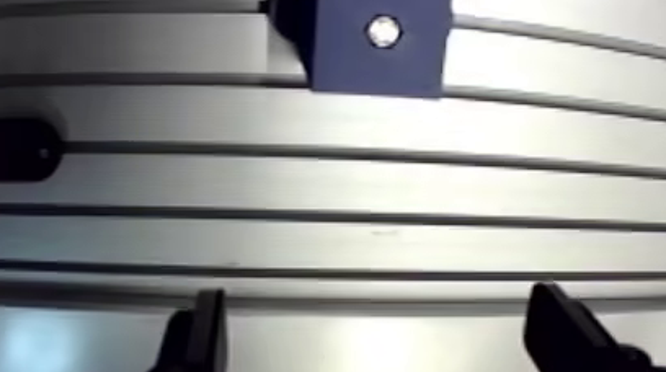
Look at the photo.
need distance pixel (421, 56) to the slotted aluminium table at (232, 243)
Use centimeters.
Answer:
approx. 20.5 centimetres
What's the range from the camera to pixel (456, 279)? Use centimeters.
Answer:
approx. 49.8 centimetres
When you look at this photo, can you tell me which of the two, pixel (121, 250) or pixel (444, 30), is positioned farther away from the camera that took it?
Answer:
pixel (121, 250)
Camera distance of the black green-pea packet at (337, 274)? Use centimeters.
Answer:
can't see any black green-pea packet
